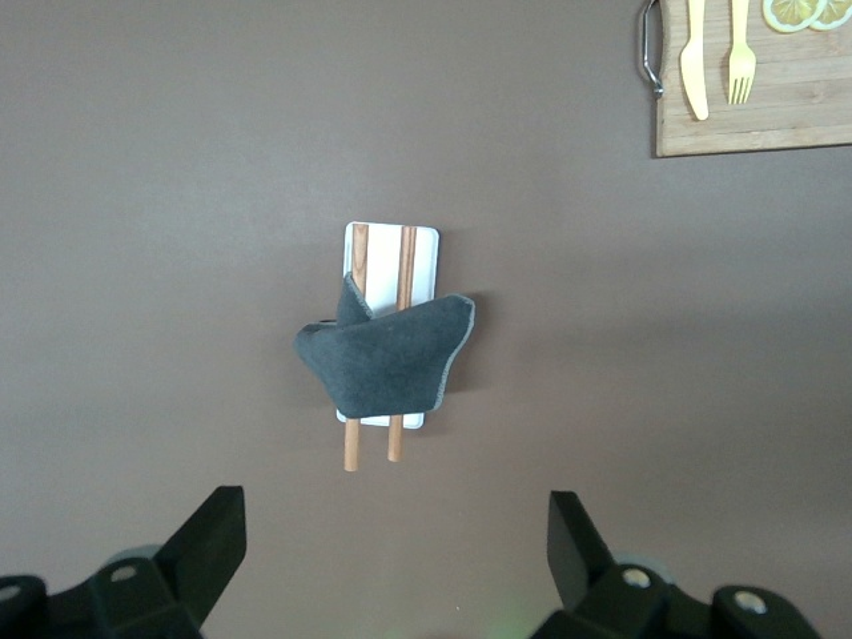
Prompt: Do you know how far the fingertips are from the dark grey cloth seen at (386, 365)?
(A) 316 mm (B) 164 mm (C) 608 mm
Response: A

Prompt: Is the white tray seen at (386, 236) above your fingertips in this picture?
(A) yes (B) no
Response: A

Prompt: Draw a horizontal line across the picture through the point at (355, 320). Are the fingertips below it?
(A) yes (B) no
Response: A

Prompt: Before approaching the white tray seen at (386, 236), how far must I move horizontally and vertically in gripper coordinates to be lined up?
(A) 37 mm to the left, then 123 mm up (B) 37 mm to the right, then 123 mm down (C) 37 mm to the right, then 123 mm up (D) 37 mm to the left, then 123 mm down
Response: A

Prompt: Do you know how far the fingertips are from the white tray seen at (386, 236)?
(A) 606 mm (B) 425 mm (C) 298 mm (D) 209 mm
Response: B

